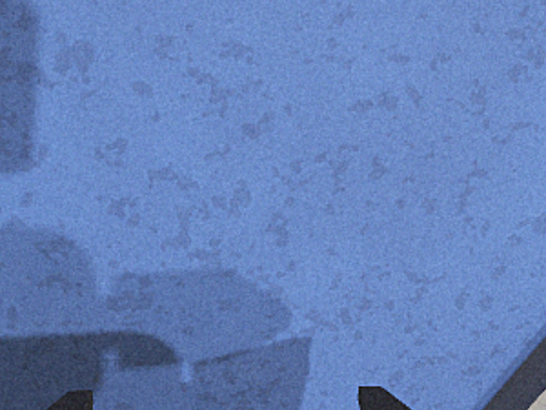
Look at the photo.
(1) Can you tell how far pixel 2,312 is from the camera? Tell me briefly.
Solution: I'd estimate 14.0 cm.
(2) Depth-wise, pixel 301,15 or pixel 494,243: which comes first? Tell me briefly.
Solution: It's pixel 301,15.
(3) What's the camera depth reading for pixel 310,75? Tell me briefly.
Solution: That's 12.9 cm.
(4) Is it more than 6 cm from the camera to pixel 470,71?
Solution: yes
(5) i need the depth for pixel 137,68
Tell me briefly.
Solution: The camera is 12.1 cm from pixel 137,68.
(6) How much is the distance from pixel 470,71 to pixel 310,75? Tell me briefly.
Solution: Looks like 3.8 cm.
